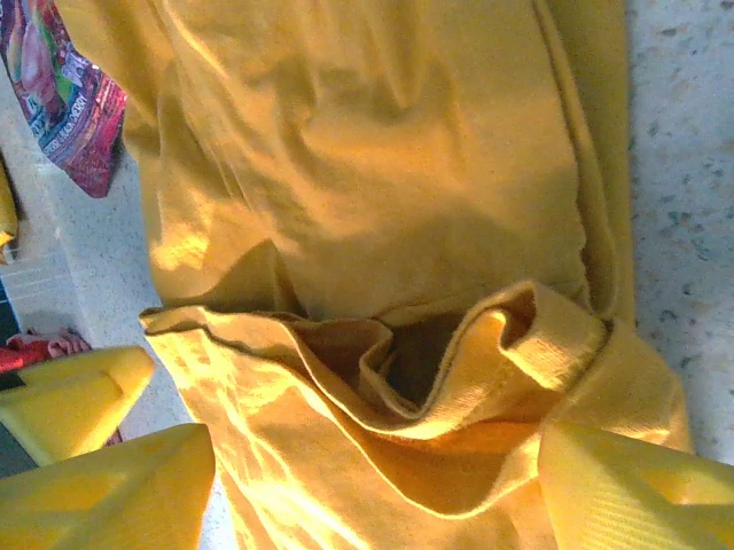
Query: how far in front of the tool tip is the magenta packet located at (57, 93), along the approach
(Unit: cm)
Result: About 20.1 cm along the axis.
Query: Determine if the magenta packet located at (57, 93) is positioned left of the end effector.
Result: yes
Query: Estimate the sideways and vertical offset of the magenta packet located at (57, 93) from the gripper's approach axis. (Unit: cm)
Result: Go 17.7 cm to the left and 5.6 cm up.
